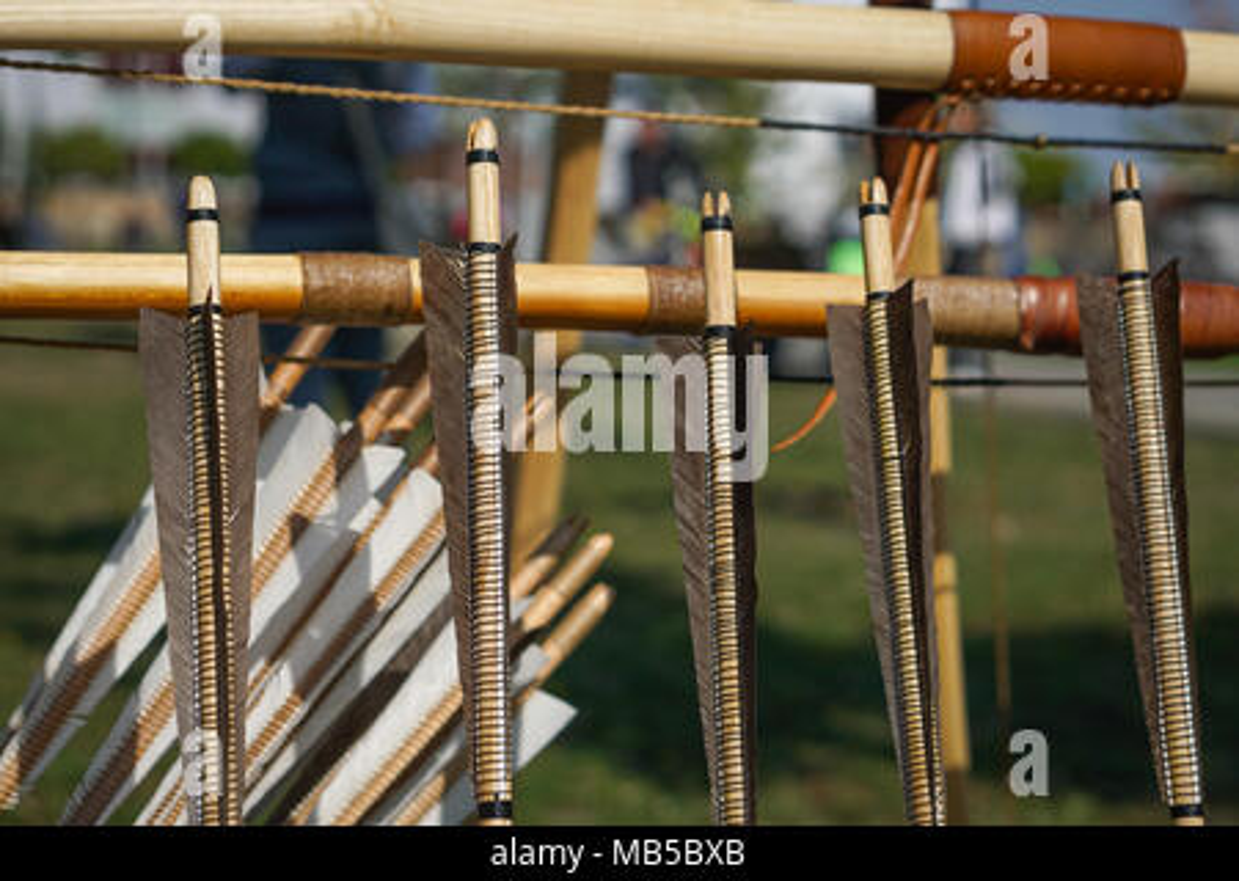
Query: Judging by the image, how wide do you think the light wood shaft at (202, 246) is?
Result: 1.2 cm
Query: Camera distance of the light wood shaft at (202, 246)?
(a) 21.6 cm
(b) 86.3 cm
(c) 172.3 cm
(d) 43.2 cm
Result: (b) 86.3 cm
Query: how far between the wooden pole at (563, 249) and the light wood shaft at (202, 246)
(a) 33.2 cm
(b) 7.1 cm
(c) 71.9 cm
(d) 15.3 cm
Result: (a) 33.2 cm
Query: Say the depth of the wooden pole at (563, 249).
(a) 305.6 cm
(b) 189.0 cm
(c) 494.2 cm
(d) 116.9 cm
Result: (d) 116.9 cm
